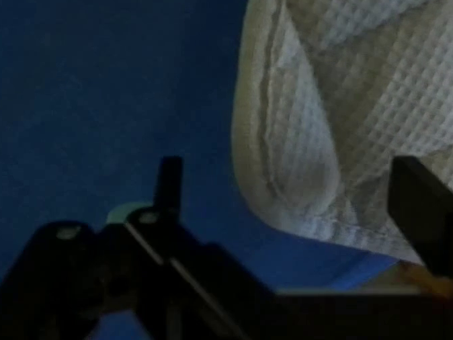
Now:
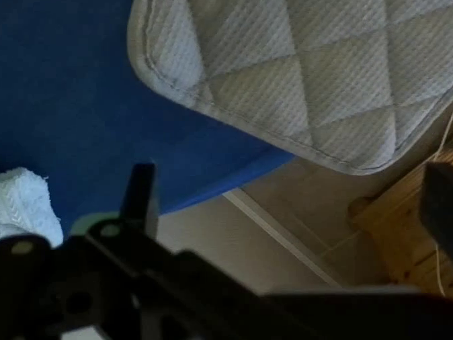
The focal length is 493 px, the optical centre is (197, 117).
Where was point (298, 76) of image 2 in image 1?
out of view
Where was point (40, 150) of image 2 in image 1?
hidden
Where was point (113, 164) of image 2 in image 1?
hidden
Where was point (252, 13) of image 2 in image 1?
[418, 81]
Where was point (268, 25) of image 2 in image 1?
[442, 97]
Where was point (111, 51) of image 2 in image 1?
[160, 148]
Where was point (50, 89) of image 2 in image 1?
[82, 208]
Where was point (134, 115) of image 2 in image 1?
[196, 228]
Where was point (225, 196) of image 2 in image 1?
hidden
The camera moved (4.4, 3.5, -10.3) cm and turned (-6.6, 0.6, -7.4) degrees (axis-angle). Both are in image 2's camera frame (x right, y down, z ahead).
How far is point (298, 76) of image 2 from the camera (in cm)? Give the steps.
Same point in image 1: out of view, so can't triangulate
Depth by eye ≈ 29.1 cm
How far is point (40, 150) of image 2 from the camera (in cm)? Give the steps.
Same point in image 1: hidden, so can't triangulate
Depth by eye ≈ 44.3 cm
